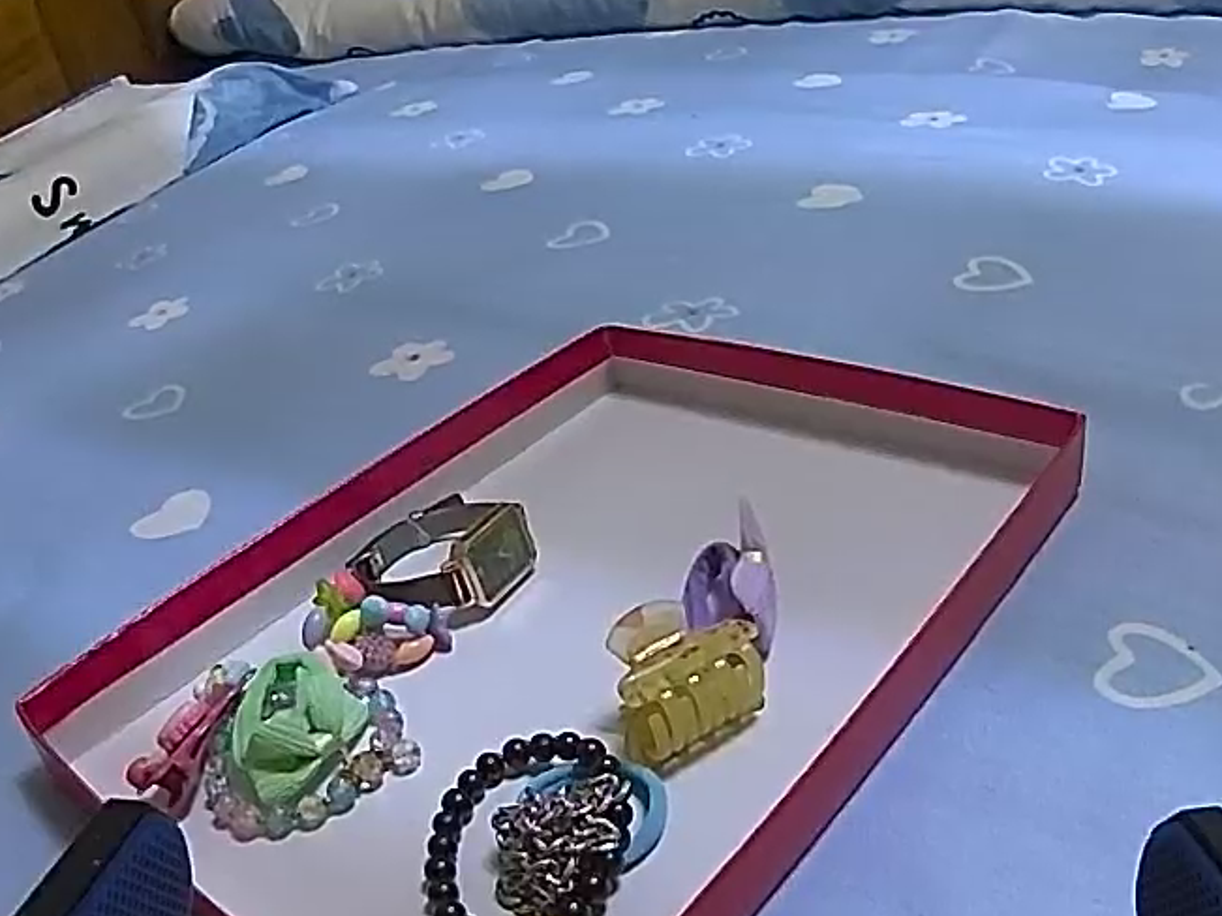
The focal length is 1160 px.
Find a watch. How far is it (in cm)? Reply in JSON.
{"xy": [490, 550], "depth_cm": 36.6}
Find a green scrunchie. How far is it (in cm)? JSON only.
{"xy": [291, 719], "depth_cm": 31.3}
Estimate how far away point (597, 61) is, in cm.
101.5
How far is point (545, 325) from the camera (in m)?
0.56
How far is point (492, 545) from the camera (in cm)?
36.7
